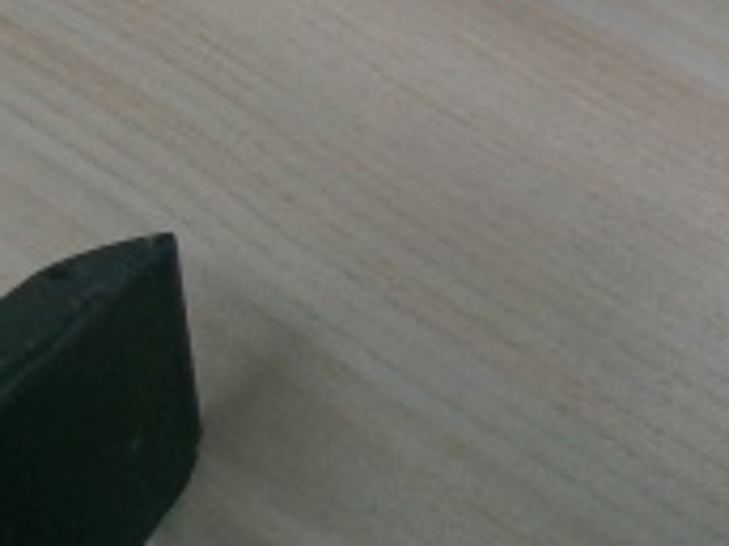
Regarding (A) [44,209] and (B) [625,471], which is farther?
(A) [44,209]

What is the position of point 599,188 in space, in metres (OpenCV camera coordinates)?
(0.028, -0.010, 0.106)

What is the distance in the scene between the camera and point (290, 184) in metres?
0.113

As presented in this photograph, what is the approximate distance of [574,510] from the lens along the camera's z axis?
0.092 m

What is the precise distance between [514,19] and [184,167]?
4.5cm

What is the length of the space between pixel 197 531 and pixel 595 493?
4.0 cm

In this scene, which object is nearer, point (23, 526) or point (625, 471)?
point (23, 526)

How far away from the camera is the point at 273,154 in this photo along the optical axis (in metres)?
0.116

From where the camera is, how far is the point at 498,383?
0.099m

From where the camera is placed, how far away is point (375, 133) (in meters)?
0.114

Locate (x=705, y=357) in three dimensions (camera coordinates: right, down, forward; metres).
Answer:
(0.037, 0.009, 0.096)

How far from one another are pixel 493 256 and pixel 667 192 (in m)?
0.022

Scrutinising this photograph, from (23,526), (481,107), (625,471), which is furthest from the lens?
(481,107)

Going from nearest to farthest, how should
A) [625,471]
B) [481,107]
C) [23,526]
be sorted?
[23,526] < [625,471] < [481,107]

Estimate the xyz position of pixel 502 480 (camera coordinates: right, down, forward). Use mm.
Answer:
(14, 21, 95)

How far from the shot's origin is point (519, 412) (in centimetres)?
9.7

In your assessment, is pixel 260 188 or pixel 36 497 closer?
pixel 36 497

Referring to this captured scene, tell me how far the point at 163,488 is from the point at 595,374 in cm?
4.4

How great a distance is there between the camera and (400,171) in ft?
0.365

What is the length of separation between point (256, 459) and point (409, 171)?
3.7 centimetres

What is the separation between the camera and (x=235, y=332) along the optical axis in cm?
10.7

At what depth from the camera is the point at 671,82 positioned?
0.110 metres
